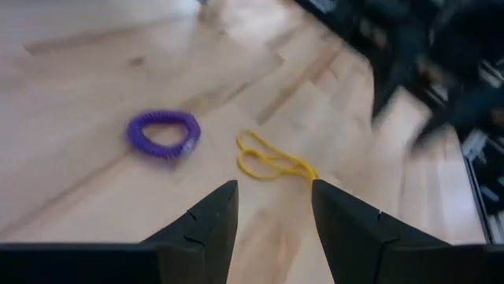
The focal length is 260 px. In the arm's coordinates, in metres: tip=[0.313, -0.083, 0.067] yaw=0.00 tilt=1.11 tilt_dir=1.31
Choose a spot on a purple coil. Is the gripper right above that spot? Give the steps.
Purple coil: at (174, 151)
Where the gripper would land: (210, 247)
Error right in the image ≈ -0.038 m
Error up in the image ≈ 0.060 m
Image right, in the arm's axes = (cos(yaw), sin(yaw)) = (cos(0.00), sin(0.00)) = (1.000, 0.000)
Image up, in the arm's axes = (-sin(yaw), cos(yaw)) = (0.000, 1.000)
Move = error right × image right + error up × image up = -0.038 × (1.000, 0.000) + 0.060 × (0.000, 1.000) = (-0.038, 0.060) m
New position = tip + move = (0.313, -0.083) + (-0.038, 0.060) = (0.275, -0.023) m
Length of the move = √((-0.038)² + 0.060²) = 0.071 m
Lined up (within 0.02 m)? 0.071 ≥ 0.02, so no
